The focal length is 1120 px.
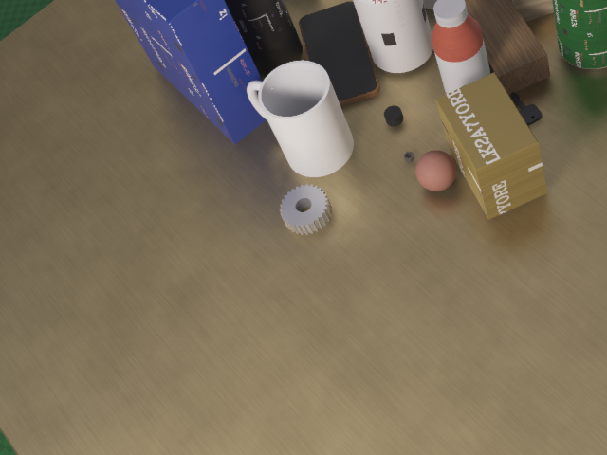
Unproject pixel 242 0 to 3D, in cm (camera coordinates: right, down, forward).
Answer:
(-6.2, -23.2, 114.7)

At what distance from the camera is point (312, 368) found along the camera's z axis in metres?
1.037

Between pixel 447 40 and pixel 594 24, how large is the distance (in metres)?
0.141

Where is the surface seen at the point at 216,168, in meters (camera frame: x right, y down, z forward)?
(-0.092, -0.063, 1.196)

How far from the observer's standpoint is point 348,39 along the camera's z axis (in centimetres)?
123.1

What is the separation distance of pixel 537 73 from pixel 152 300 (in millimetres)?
449

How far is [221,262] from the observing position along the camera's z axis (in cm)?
112.9

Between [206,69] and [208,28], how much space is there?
47mm

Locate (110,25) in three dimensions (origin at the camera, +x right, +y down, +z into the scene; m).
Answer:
(-0.234, -0.245, 1.361)

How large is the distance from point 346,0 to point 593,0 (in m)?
0.323

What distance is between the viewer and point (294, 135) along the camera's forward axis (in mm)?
1094

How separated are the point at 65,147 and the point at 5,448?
0.724 meters

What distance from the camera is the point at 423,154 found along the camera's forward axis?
1.132 meters

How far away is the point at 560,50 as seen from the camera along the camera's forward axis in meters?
1.144

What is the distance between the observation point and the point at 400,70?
118.5 cm

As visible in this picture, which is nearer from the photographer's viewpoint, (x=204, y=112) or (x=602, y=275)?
(x=602, y=275)

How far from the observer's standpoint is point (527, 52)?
112.1 cm

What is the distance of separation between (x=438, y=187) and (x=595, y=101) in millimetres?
181

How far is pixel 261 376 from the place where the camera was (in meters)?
1.047
